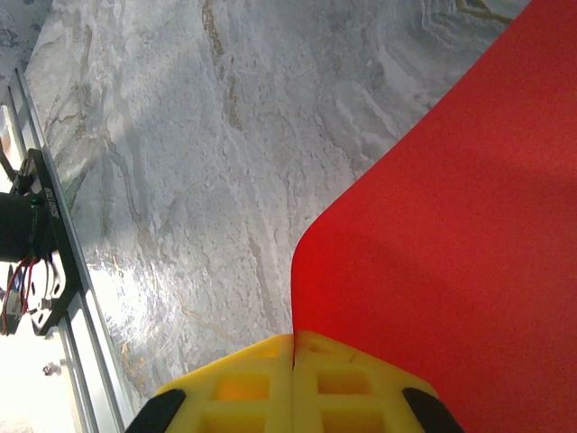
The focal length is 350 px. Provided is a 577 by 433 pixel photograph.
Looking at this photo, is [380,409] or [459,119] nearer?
[380,409]

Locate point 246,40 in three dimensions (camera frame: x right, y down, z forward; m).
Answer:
(-0.024, -0.098, 0.194)

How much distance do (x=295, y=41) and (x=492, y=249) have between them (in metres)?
0.130

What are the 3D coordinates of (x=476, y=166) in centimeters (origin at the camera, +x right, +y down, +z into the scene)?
(5.7, -1.6, 10.8)

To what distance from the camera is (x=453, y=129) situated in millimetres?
115

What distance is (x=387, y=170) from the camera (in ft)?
0.418

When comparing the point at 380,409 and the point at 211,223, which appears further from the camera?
the point at 211,223

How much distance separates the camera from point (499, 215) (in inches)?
4.02

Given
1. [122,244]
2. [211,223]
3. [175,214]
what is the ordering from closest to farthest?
1. [211,223]
2. [175,214]
3. [122,244]

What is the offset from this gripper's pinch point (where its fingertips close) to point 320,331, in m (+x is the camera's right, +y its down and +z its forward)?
(0.011, 0.009, 0.042)

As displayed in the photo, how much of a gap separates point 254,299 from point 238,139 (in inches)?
3.28

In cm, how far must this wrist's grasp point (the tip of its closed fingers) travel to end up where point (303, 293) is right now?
5.0

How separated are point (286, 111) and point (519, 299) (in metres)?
0.121

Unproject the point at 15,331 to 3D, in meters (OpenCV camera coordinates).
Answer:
(-0.267, 0.112, 0.339)

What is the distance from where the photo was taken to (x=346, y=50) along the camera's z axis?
15.2cm

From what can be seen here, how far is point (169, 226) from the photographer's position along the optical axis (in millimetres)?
212

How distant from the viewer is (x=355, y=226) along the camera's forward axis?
13.1cm

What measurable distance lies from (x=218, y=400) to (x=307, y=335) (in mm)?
32

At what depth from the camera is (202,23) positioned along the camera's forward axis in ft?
0.733

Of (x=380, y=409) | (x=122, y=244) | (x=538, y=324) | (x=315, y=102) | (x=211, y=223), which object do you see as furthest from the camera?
(x=122, y=244)

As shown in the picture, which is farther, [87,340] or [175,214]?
[87,340]

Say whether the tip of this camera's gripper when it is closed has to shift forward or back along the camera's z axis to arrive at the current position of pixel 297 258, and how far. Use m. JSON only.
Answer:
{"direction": "forward", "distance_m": 0.055}

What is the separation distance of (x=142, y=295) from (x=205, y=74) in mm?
142

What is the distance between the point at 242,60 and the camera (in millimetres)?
193

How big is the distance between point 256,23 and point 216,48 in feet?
0.105

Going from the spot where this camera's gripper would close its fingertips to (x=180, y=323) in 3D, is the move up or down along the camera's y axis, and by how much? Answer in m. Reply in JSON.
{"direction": "down", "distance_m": 0.023}

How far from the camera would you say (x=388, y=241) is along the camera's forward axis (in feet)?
0.400
